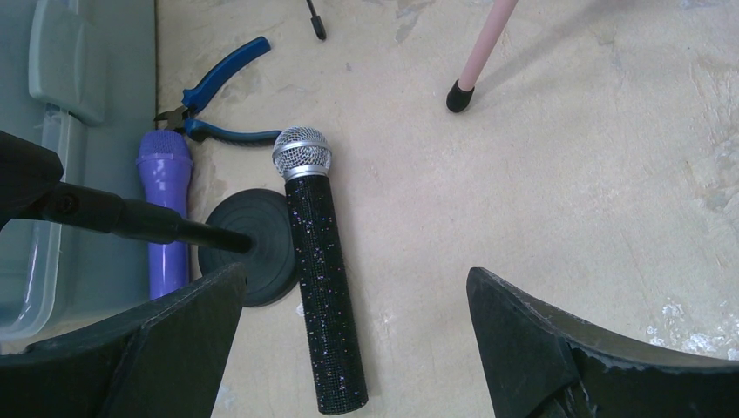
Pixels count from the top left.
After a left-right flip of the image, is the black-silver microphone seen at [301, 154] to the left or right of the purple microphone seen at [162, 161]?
left

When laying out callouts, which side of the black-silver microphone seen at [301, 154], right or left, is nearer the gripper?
right

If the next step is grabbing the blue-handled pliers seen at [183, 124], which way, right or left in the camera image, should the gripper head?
left

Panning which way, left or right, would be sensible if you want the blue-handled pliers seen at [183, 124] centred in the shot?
left

